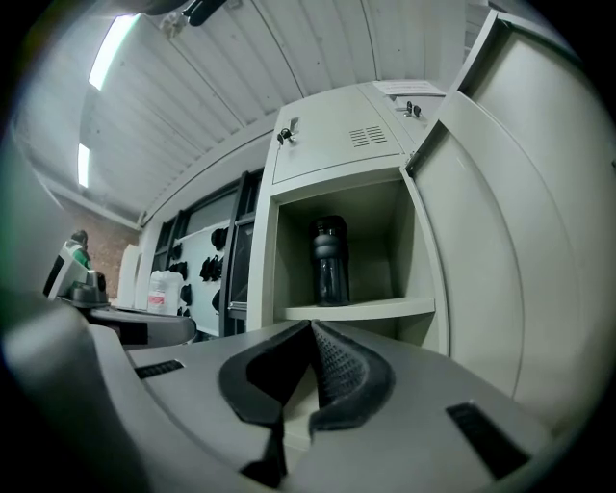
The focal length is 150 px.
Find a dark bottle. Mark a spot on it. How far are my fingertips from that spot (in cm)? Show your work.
Where the fingertips would meet: pixel (301, 315), depth ~ 10.7 cm
Dark bottle: pixel (330, 260), depth ~ 28.9 cm
Forward = object depth - fingertip depth = 28.9 - 10.7 = 18.2 cm
Right of the fingertips ~ 4.8 cm
Down from the fingertips ~ -2.6 cm
Total distance = sqrt(forward**2 + right**2 + down**2) = sqrt(18.2**2 + 4.8**2 + (-2.6)**2) = 19.0 cm
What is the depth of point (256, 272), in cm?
23.4
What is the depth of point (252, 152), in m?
1.433
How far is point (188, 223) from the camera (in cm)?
219.1
